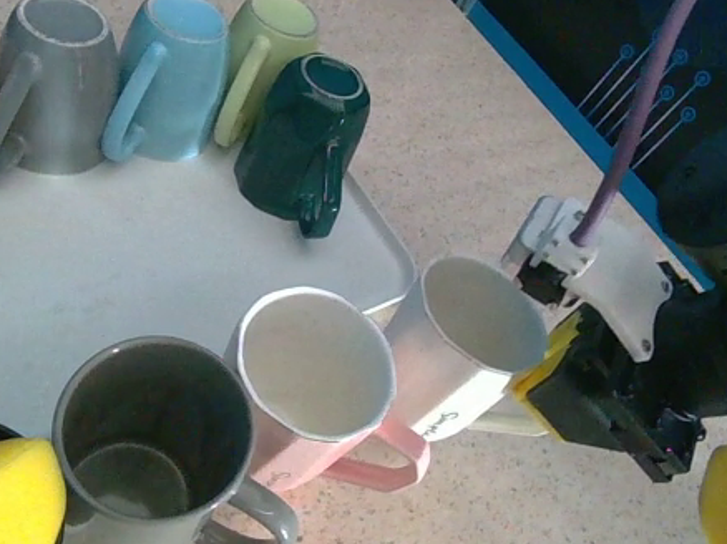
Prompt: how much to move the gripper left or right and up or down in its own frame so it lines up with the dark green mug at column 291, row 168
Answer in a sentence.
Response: The gripper should go 6.5 cm to the left and 9.4 cm down.

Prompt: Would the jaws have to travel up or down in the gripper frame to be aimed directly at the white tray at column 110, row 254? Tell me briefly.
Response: The gripper should go down.

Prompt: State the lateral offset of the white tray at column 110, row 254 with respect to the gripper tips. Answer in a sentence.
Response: The horizontal offset in the image from the tool tip to the white tray is 17.9 cm to the left.

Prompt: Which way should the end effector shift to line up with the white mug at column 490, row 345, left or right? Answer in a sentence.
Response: The side of the gripper that the white mug at column 490, row 345 is on is the right.

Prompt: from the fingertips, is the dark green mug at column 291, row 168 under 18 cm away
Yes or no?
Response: No.

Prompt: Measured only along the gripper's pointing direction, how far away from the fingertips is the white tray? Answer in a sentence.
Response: In the pointing direction, the distance still to close between the jaws and the white tray is 30.5 cm.

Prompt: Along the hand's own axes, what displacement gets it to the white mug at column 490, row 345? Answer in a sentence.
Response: Go 6.9 cm to the right, 16.8 cm down and 26.3 cm forward.

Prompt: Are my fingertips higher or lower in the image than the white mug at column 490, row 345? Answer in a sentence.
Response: In the image, the fingertips appear lower than the white mug at column 490, row 345.

